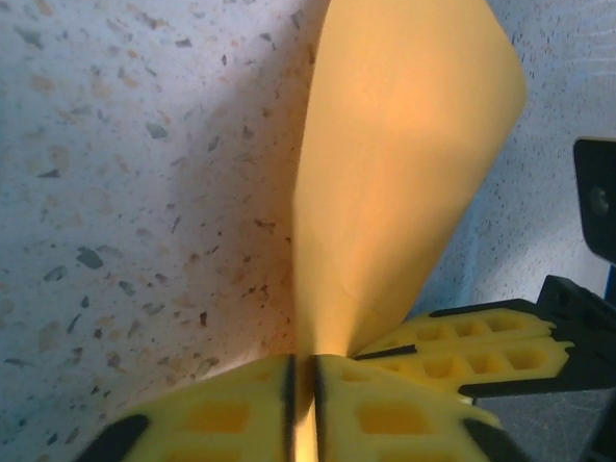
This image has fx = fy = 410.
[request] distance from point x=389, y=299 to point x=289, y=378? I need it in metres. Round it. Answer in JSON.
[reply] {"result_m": 0.07}
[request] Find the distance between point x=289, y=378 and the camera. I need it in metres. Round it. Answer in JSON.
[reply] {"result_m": 0.08}
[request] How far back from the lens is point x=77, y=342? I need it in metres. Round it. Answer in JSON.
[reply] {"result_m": 0.07}
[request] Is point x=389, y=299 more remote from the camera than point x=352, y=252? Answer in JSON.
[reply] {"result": true}
